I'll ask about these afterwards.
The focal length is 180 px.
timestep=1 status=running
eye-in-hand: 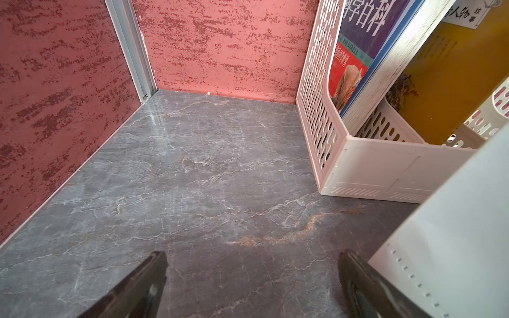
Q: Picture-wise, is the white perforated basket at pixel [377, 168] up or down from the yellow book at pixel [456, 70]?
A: down
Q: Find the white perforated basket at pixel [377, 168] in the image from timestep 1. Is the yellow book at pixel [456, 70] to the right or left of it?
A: right
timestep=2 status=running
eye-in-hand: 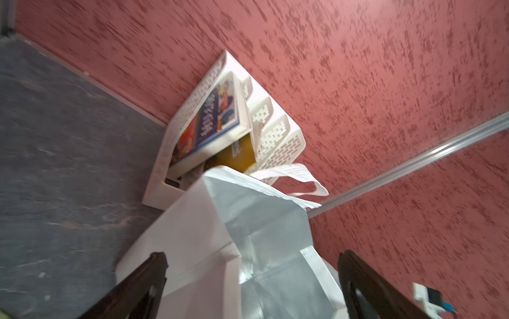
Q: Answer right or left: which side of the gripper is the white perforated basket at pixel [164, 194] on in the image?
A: left
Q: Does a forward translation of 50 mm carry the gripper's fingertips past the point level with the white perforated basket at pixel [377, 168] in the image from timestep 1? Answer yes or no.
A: no
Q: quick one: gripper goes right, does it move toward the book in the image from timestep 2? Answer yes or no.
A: no
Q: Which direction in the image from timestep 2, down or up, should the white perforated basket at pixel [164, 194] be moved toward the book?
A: up
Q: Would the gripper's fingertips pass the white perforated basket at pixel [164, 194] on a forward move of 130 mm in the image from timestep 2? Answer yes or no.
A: no
